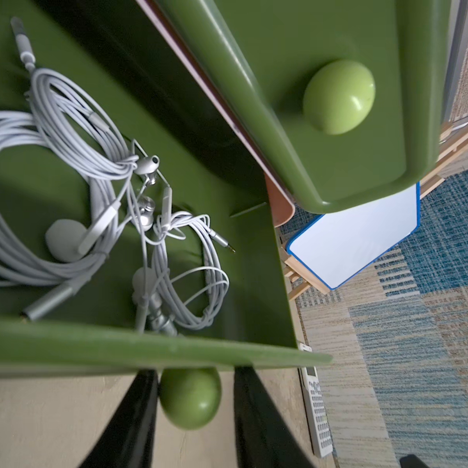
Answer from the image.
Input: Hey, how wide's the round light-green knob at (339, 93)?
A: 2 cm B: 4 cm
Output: A
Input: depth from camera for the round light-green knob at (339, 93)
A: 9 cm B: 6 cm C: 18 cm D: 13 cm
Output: A
